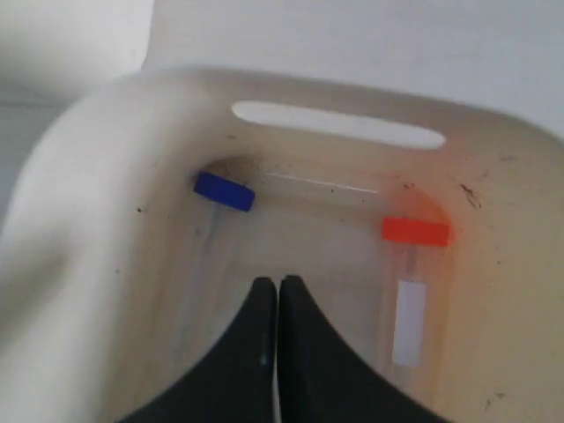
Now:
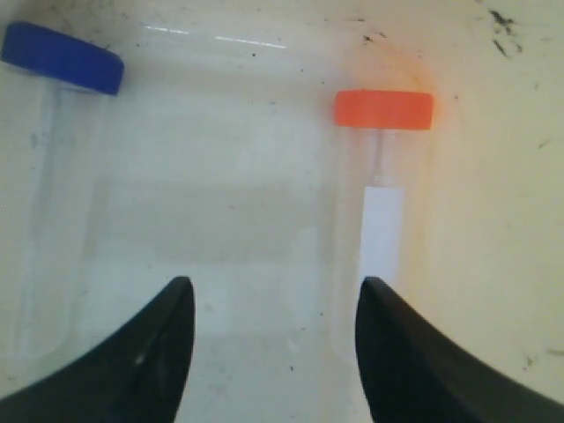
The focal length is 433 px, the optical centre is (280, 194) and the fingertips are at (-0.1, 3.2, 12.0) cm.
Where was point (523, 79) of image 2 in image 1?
[485, 222]
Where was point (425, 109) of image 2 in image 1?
[443, 234]
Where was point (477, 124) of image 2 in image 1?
[470, 247]
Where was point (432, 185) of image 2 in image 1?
[449, 285]
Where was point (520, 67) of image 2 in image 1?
[482, 215]
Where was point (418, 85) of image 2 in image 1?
[440, 217]
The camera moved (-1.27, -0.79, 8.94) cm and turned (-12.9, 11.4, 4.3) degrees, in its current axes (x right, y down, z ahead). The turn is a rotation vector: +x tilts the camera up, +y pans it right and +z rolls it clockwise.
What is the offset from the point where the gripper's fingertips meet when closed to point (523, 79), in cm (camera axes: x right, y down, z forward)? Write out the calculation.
Match in image 1: (485, 222)
Lens distortion: small
Corrected for the turn = (485, 222) rotated by (12.9, -11.4, -4.3) degrees = (387, 114)
Parallax in x = 387 - 523 = -136 px
Pixels from centre = 387 - 280 = 107 px
Depth = (focal length * move right - pixels from centre * move ahead) / parallax = (433 * (-1.27) - 107 * 8.94) / (-136) = (-549.91 - 956.58) / (-136) = -1506.49 / (-136) = 11.1 cm
Right of the camera = (x - centre x) * depth / focal length = (523 - 280) * 11.1 / 433 = 6.2 cm
Down from the camera = (y - centre y) * depth / focal length = (79 - 194) * 11.1 / 433 = -2.9 cm
From the fingertips = (right, down, depth) - fingertips = (6.2, -2.9, 11.1) - (-0.1, 3.2, 12.0) = (6.3, -6.1, -0.9) cm
Between the fingers? no
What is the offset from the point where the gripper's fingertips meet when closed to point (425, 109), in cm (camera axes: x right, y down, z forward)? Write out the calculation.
Match in image 1: (443, 234)
Lens distortion: small
Corrected for the turn = (443, 234) rotated by (12.9, -11.4, -4.3) degrees = (350, 128)
Parallax in x = 350 - 425 = -75 px
Pixels from centre = 350 - 280 = 70 px
Depth = (focal length * move right - pixels from centre * move ahead) / parallax = (433 * (-1.27) - 70 * 8.94) / (-75) = (-549.91 - 625.8) / (-75) = -1175.71 / (-75) = 15.7 cm
Right of the camera = (x - centre x) * depth / focal length = (425 - 280) * 15.7 / 433 = 5.3 cm
Down from the camera = (y - centre y) * depth / focal length = (109 - 194) * 15.7 / 433 = -3.1 cm
From the fingertips = (right, down, depth) - fingertips = (5.3, -3.1, 15.7) - (-0.1, 3.2, 12.0) = (5.4, -6.3, 3.7) cm
Between the fingers? no
